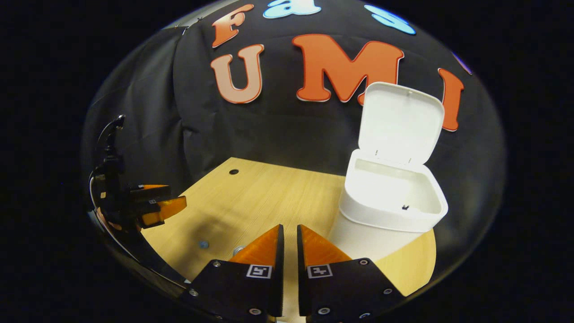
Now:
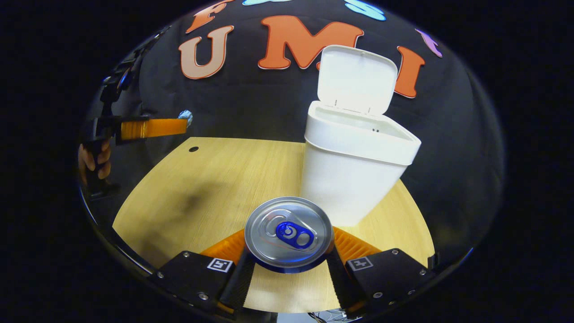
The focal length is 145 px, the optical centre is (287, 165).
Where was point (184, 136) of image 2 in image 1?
[226, 155]
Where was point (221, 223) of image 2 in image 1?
hidden
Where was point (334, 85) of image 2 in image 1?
[375, 133]
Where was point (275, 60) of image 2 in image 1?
[314, 91]
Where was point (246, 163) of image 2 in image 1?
[283, 195]
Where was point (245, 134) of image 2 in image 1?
[285, 161]
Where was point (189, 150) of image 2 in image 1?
[229, 171]
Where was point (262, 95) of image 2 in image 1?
[303, 127]
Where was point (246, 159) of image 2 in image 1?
[283, 191]
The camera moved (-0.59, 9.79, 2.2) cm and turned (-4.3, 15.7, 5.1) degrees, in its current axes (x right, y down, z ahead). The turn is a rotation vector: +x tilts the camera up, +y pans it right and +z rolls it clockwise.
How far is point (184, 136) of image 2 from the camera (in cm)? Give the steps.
Match in image 1: (226, 155)
Lens distortion: too large to triangulate
Depth ≈ 60.1 cm
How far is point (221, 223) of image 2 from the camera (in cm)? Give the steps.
Match in image 1: hidden, so can't triangulate
Depth ≈ 28.1 cm
